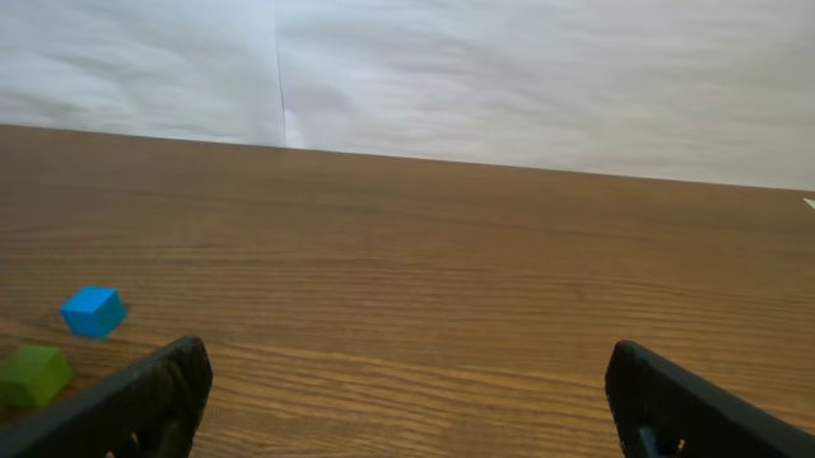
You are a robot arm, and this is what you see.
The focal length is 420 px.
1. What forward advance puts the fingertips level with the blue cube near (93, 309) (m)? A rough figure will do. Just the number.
0.17
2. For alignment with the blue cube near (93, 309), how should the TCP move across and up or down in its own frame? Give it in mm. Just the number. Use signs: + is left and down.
(234, 121)
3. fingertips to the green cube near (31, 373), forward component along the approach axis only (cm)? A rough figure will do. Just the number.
11
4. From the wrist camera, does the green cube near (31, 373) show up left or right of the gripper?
left
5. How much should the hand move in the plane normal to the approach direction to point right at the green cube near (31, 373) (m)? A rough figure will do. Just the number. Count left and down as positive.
(0.23, 0.12)
